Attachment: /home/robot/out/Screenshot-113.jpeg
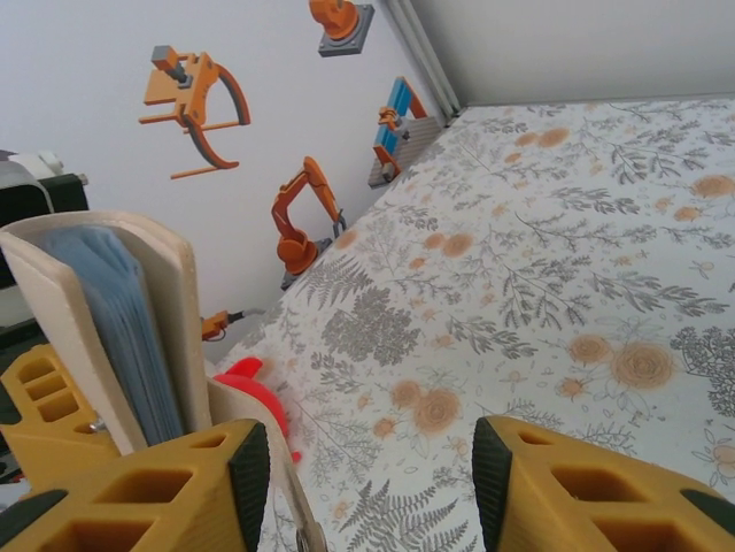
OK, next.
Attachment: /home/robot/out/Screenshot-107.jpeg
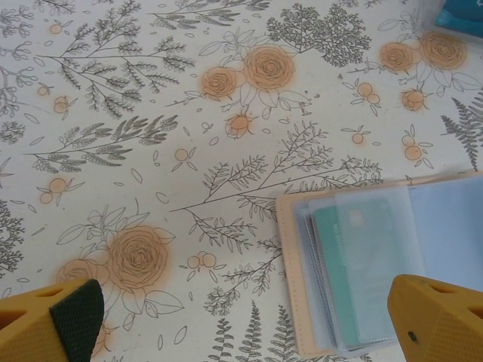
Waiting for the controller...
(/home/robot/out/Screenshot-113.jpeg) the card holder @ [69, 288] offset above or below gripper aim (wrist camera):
Up 2.9 centimeters.
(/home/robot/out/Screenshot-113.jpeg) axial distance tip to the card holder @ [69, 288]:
1.3 centimeters.
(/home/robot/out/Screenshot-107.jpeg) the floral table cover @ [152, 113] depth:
22.4 centimeters.
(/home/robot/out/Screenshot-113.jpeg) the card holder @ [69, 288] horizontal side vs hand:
Left.
